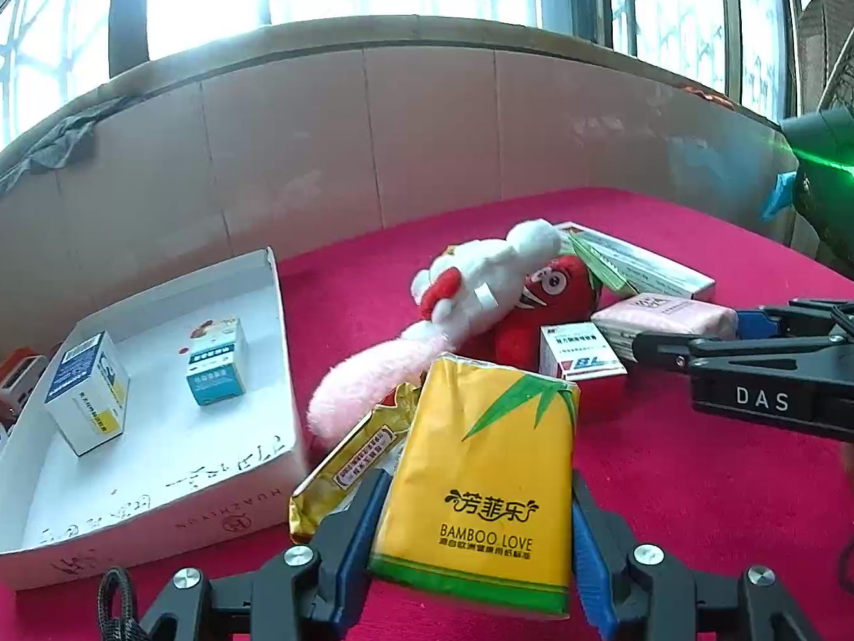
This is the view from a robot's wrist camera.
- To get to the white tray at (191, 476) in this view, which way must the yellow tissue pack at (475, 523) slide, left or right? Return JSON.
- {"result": "left"}
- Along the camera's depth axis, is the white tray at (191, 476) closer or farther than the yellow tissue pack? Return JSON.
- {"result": "farther"}
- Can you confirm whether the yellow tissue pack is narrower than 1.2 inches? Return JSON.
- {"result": false}
